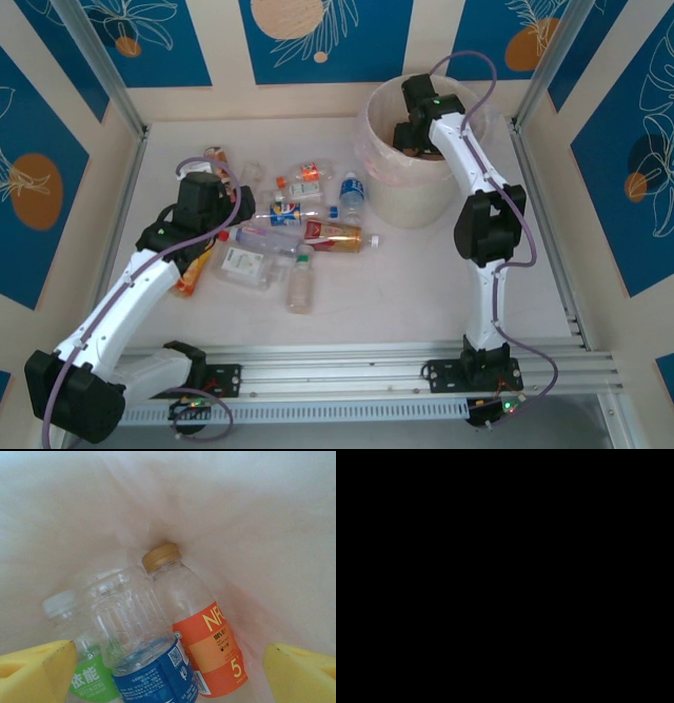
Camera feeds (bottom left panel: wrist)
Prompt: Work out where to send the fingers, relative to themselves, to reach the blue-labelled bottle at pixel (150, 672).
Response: left 0.02 meters, down 0.07 meters and forward 0.04 meters

